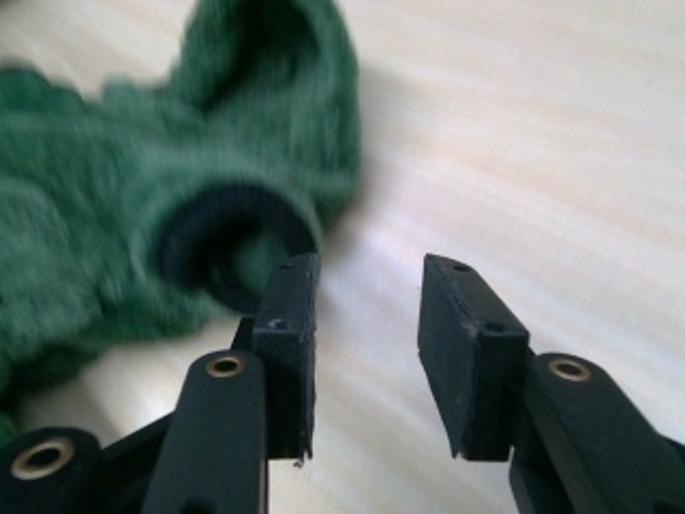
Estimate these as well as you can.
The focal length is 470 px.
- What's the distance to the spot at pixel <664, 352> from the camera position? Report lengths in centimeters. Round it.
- approx. 15 centimeters
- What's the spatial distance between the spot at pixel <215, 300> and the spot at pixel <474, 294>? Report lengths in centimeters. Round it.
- approx. 9 centimeters
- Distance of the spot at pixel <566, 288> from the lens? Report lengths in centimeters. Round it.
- approx. 16 centimeters
